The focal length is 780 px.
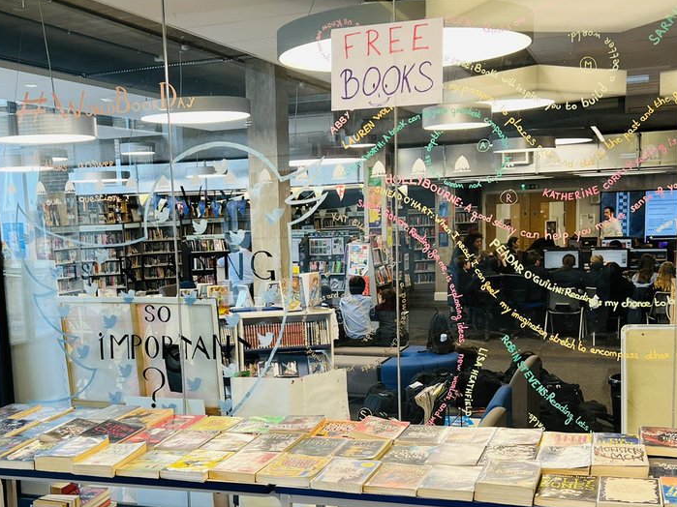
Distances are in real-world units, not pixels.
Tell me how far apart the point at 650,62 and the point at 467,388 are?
160 centimetres

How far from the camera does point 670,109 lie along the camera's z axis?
344 cm

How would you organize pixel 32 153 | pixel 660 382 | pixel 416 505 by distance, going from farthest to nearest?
pixel 32 153 > pixel 660 382 > pixel 416 505

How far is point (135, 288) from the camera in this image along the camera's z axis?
4.30m

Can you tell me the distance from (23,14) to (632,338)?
3575 millimetres

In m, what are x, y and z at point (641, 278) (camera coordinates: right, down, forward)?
(1.29, 0.11, 3.51)

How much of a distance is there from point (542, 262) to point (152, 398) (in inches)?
87.2

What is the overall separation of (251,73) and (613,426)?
2403 millimetres

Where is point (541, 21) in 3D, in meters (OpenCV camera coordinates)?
(0.85, -0.97, 3.54)

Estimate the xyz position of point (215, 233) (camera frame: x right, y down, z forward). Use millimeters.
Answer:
(-638, -101, 4041)

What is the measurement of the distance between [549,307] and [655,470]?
3.77ft

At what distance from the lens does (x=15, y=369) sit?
14.9 ft

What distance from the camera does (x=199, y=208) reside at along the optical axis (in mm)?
4060

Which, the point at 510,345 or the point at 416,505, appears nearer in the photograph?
the point at 416,505

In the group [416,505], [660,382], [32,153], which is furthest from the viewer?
[32,153]

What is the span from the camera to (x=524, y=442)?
2867 millimetres

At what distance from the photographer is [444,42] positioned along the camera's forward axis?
3642 millimetres

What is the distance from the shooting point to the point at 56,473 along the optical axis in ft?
8.94

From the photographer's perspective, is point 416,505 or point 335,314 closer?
point 416,505

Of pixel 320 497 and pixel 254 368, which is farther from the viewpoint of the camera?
pixel 254 368

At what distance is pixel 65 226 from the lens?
4376mm

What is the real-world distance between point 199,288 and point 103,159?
883 mm

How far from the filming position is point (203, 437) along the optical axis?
3001 millimetres
